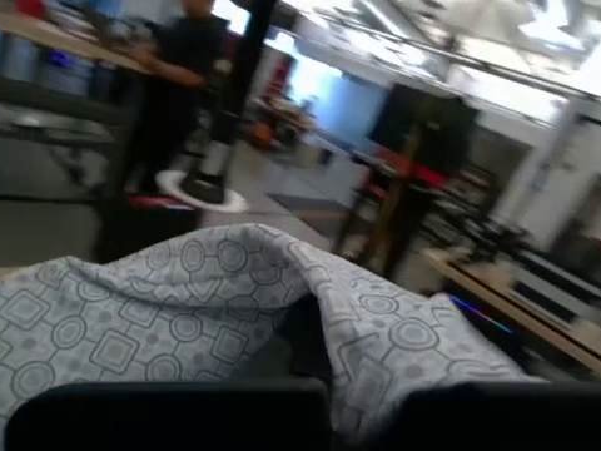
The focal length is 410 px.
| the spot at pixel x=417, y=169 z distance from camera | 234 cm |
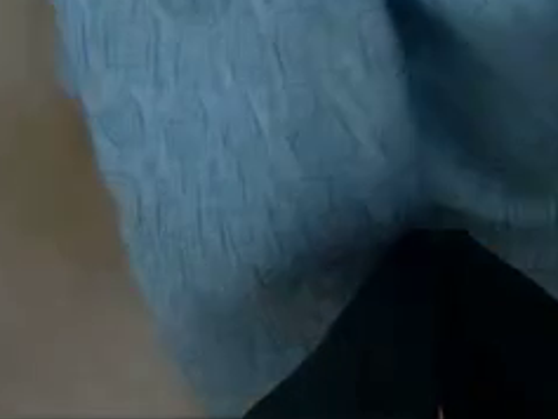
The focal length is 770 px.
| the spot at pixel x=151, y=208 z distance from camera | 12 cm |
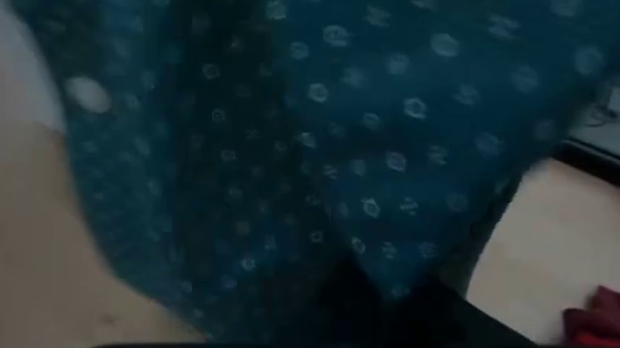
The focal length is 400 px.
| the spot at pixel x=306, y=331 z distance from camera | 6 cm |
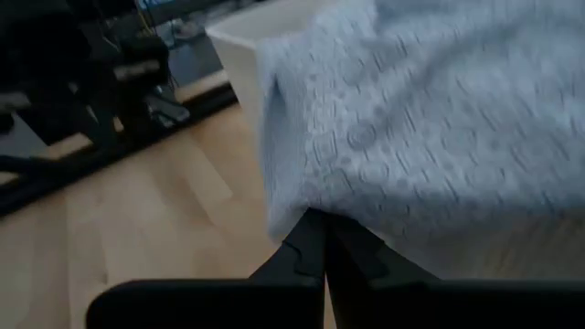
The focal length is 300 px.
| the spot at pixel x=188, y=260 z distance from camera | 34 cm |
